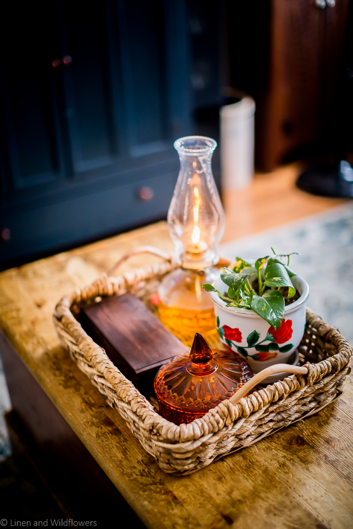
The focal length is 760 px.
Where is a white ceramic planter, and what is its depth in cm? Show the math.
Pixel: (250, 322)
Edges: (217, 330), (303, 328)
Apparent size = √((303 − 217)² + (330 − 328)²) = 86 px
Physical size ≈ 11.3 cm
Distance = focal length × physical size ÷ apparent size = 760 × 11.3 ÷ 86 = 99.9 cm
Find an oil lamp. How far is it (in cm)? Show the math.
Pixel: (192, 241)
Edges: (186, 344), (199, 136)
Apparent size = √((199 − 186)² + (344 − 136)²) = 208 px
Physical size ≈ 31.2 cm
Distance = focal length × physical size ÷ apparent size = 760 × 31.2 ÷ 208 = 114.0 cm
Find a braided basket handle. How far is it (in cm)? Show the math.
Pixel: (264, 376)
Edges: (229, 398), (304, 366)
Apparent size = √((304 − 229)² + (398 − 366)²) = 82 px
Physical size ≈ 9.6 cm
Distance = focal length × physical size ÷ apparent size = 760 × 9.6 ÷ 82 = 89.0 cm
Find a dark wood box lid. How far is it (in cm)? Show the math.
Pixel: (130, 335)
Edges: (87, 305), (165, 361)
Apparent size = √((165 − 87)² + (361 − 305)²) = 96 px
Physical size ≈ 13.7 cm
Distance = focal length × physical size ÷ apparent size = 760 × 13.7 ÷ 96 = 108.5 cm
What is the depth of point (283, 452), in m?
0.947
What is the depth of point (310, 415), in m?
0.995
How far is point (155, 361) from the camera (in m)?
1.029
